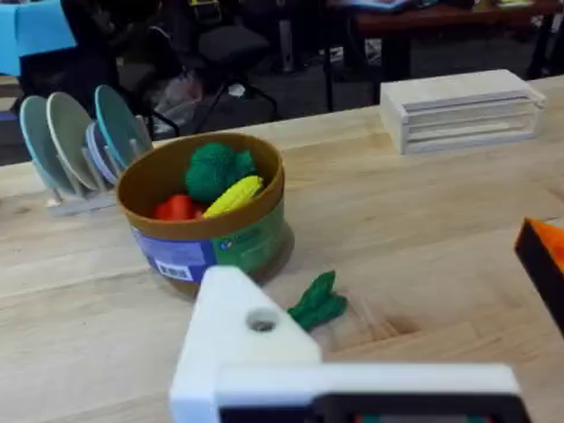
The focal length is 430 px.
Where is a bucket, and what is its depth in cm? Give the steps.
Location: (241, 239)
Edge pixels: (131, 225), (282, 199)
Size in the image = √((282 − 131)² + (225 − 199)²) = 153 px
Real size ≈ 11.7 cm
Depth = focal length × real size / size in the image = 430 × 11.7 / 153 = 32.9 cm
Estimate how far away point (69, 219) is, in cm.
49.0
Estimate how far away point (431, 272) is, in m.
0.389
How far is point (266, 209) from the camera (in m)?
0.341
